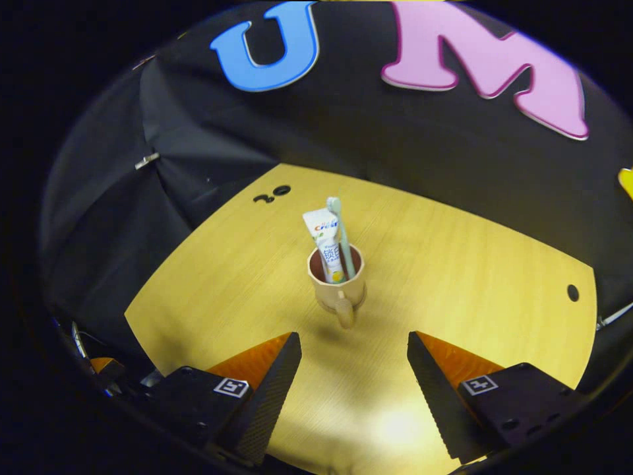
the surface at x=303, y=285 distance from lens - 37 cm
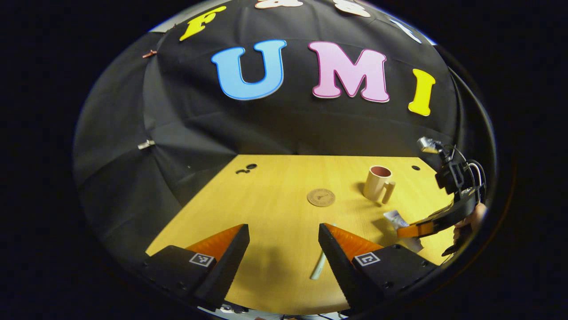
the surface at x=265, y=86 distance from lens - 49 cm
